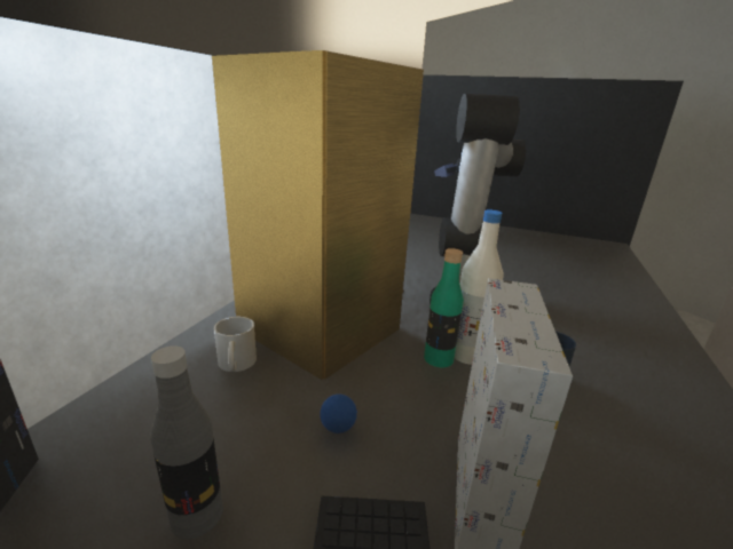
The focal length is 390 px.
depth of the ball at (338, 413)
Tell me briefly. Somewhere near 22.8 inches.
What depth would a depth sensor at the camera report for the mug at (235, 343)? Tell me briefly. Somewhere near 27.9 inches.
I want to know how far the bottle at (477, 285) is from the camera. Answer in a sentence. The depth is 28.5 inches.
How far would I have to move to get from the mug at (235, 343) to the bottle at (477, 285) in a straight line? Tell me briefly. Best guess: 17.7 inches.
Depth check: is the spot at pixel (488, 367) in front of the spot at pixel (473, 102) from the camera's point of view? Yes
